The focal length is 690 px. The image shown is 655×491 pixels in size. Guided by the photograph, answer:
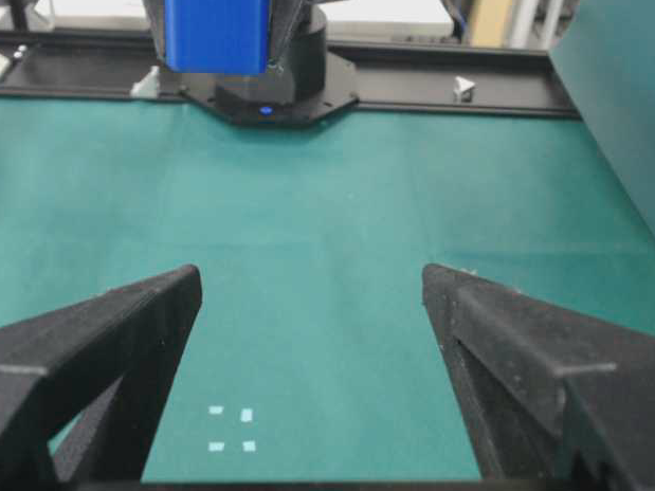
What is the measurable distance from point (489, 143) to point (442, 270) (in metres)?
0.616

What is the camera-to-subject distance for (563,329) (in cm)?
10.4

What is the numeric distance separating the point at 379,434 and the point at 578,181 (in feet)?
1.249

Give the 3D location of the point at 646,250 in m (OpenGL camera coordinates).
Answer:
(0.282, -0.004, -0.612)

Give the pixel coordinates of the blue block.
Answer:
[215, 29]

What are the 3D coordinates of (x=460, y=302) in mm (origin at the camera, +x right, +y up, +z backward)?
(25, -11, -128)

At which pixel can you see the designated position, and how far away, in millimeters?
(231, 430), 428 millimeters

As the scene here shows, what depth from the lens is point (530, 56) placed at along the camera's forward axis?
2.793ft

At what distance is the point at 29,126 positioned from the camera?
67.4cm

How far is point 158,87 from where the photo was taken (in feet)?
2.402

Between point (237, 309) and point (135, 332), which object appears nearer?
point (135, 332)

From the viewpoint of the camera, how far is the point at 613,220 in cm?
64.3

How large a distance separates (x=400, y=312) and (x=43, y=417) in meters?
0.450

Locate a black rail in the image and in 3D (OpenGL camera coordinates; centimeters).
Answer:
[462,67], at (16.5, 21.8, -84.5)

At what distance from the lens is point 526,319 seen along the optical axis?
110mm

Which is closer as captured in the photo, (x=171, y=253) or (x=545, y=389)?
(x=545, y=389)

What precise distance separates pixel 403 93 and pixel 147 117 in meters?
0.282

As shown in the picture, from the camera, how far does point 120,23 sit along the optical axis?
0.928 meters

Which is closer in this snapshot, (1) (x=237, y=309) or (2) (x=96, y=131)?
(1) (x=237, y=309)

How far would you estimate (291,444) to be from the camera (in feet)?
1.392
